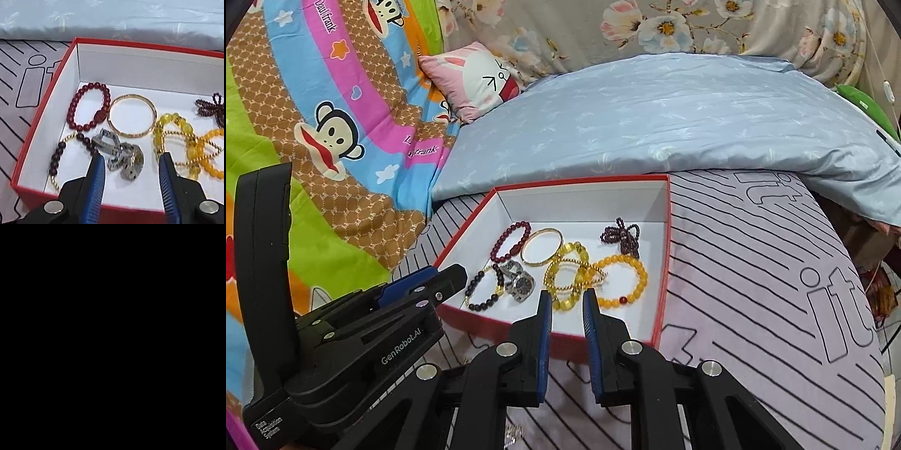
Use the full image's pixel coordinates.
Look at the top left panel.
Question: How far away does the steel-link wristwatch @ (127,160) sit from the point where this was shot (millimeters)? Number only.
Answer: 235

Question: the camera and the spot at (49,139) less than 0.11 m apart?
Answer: No

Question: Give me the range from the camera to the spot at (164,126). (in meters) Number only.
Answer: 0.266

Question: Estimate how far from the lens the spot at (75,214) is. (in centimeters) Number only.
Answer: 8.0

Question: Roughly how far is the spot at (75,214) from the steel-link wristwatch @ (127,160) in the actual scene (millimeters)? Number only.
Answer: 158

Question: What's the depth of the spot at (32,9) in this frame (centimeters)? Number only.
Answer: 37.9

